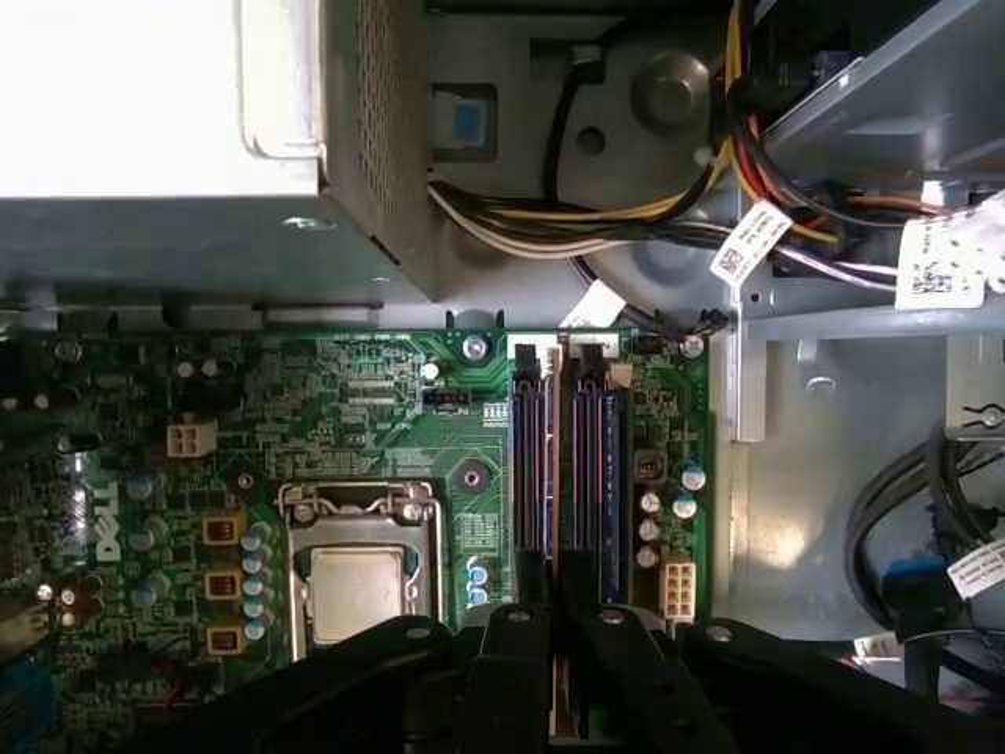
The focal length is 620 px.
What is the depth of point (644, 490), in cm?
20.2
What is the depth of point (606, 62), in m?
0.212
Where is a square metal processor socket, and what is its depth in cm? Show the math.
Position in the image: (357, 581)
Opposite edges: (311, 595), (404, 595)
Apparent span = 404 - 311 = 93 px
Actual span ≈ 3.1 cm
Distance = focal length × actual span / apparent span = 620 × 3.1 / 93 = 20.7 cm
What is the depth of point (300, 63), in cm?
6.1
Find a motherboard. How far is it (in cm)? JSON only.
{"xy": [225, 503], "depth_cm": 20.4}
